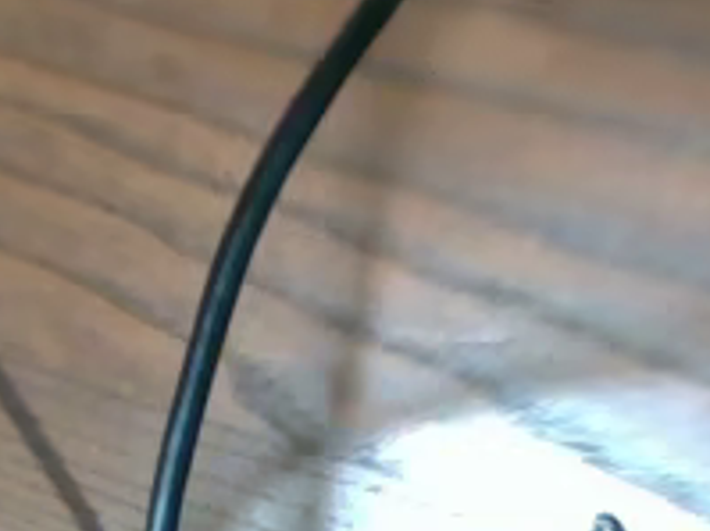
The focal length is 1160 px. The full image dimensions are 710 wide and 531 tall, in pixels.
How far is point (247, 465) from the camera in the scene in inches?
7.78

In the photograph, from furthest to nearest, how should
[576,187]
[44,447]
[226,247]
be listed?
[44,447] → [226,247] → [576,187]

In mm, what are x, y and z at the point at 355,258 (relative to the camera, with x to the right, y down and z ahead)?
(-1, -1, 183)

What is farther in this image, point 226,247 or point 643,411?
point 226,247

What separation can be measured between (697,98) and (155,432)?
0.345 ft

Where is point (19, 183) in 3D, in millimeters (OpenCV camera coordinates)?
(-61, -15, 205)

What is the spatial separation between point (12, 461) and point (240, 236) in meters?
0.07

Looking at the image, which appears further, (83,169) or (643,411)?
(83,169)

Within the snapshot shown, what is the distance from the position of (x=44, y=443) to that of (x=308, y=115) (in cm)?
8.4

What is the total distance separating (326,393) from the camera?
0.19m

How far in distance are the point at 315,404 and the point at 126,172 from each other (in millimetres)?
51

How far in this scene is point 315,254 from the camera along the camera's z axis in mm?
185

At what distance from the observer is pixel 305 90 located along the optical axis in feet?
0.59

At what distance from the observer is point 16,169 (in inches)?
8.09

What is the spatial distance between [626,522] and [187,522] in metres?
0.08

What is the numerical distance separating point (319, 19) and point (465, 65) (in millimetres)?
24

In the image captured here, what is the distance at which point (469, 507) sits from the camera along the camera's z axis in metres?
0.18

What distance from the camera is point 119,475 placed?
209mm

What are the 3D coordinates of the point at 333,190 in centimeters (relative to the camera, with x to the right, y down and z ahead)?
(-0.4, -1.2, 18.2)

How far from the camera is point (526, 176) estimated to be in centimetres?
17.0

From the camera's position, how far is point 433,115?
0.570ft

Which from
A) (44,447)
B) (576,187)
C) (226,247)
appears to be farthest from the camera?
(44,447)
